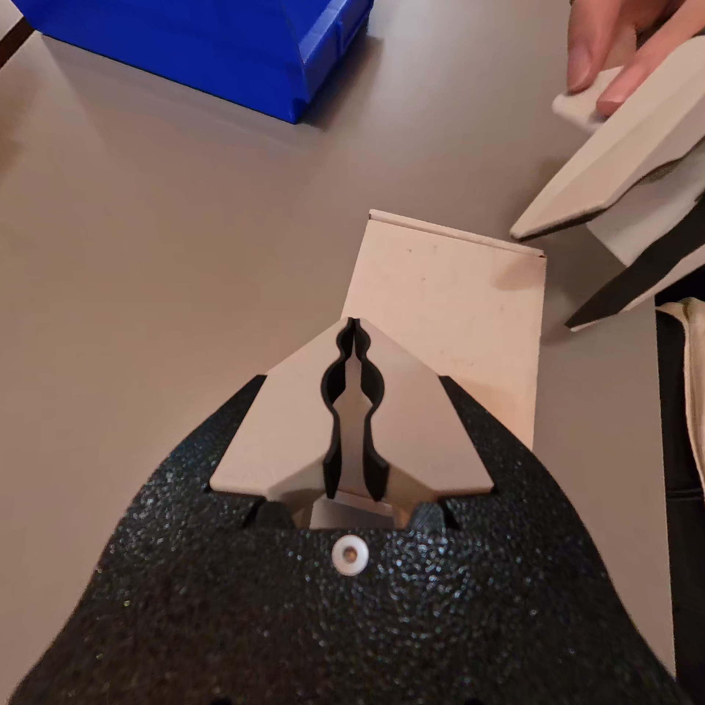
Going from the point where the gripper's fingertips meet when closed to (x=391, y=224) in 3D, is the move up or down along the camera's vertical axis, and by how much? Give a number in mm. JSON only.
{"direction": "up", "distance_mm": 61}

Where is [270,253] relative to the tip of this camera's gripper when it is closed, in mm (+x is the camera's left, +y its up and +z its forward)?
(62, 61, 72)

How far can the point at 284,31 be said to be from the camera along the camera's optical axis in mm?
194

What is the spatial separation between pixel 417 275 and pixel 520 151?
20.8cm

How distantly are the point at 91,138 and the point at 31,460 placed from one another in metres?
0.254

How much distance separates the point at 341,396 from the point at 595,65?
0.592 feet

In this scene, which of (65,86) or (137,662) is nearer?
(137,662)

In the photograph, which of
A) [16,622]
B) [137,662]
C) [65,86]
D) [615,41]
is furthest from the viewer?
[65,86]

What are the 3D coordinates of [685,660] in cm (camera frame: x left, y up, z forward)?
(-24.2, -22.4, 21.5)

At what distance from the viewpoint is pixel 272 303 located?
21.3cm

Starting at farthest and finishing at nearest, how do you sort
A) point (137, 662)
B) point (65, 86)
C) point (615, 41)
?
point (65, 86) → point (615, 41) → point (137, 662)

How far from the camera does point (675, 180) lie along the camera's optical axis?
0.460ft

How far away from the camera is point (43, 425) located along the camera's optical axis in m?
0.181

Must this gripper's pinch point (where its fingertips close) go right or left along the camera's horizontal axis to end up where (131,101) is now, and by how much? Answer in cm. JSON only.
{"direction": "left", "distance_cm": 19.4}

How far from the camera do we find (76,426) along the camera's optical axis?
0.597ft

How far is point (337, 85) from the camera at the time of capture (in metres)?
0.280

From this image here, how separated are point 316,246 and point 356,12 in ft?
0.682

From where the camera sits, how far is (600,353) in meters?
0.214

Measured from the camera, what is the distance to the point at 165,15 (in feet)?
0.706

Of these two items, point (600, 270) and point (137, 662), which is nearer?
point (137, 662)

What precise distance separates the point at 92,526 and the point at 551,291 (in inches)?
13.35

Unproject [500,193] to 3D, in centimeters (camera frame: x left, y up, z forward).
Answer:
(-12.6, 13.6, 25.2)

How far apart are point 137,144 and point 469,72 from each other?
1.039 ft

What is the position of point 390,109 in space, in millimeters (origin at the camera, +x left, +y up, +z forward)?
(-35, 225, 274)

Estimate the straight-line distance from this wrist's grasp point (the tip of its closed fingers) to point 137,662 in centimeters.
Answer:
12.9

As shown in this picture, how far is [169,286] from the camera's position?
0.212 meters

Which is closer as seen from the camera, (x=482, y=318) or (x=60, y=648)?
(x=60, y=648)
